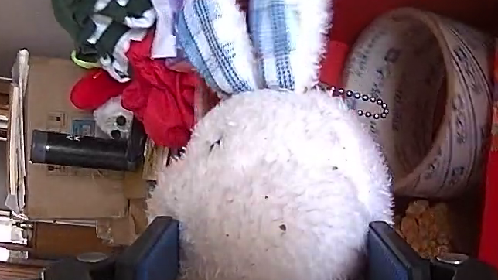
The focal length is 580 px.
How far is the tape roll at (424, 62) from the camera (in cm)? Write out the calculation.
True size ≈ 7.4 cm
Edges: (414, 196), (420, 10)
Size in pixels = √((420 - 414)² + (196 - 10)²) = 186 px
Depth = focal length · true size / size in pixels = 580 · 7.4 / 186 = 23.1 cm
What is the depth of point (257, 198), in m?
0.145
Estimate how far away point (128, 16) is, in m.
0.688
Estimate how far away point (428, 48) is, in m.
0.224
